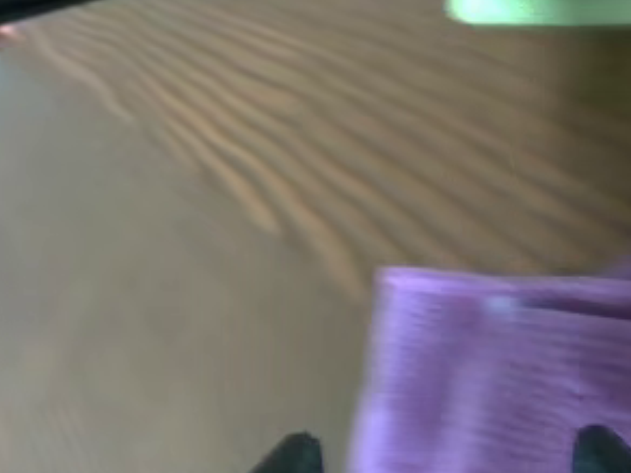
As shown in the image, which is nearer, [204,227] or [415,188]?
[415,188]

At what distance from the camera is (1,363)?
387 millimetres

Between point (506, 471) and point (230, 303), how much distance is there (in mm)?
159

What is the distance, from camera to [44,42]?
564 millimetres

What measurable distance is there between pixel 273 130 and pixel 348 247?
85 millimetres

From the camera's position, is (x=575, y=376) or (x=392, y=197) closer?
(x=575, y=376)

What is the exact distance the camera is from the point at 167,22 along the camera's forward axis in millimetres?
436

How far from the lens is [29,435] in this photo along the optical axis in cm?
33.9

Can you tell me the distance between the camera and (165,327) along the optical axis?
0.31 meters

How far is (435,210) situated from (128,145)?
0.22 metres

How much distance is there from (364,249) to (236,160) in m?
0.10

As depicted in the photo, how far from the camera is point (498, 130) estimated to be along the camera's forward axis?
0.750ft

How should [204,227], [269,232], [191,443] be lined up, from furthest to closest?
[204,227] > [269,232] > [191,443]

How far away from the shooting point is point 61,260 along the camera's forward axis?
1.289 feet

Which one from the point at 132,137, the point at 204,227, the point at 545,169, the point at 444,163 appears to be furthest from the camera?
the point at 132,137

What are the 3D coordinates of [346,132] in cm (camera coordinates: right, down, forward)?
(1.3, -4.1, 28.1)

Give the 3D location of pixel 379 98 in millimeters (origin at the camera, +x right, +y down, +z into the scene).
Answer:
(26, -55, 276)

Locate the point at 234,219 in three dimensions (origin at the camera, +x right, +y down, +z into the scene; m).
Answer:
(-0.033, -0.007, 0.306)

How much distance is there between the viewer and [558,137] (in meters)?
0.21

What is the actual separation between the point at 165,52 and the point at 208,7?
0.04m

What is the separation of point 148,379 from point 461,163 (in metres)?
0.16

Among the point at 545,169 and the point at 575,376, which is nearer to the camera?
the point at 575,376

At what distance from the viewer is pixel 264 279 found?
27.6cm
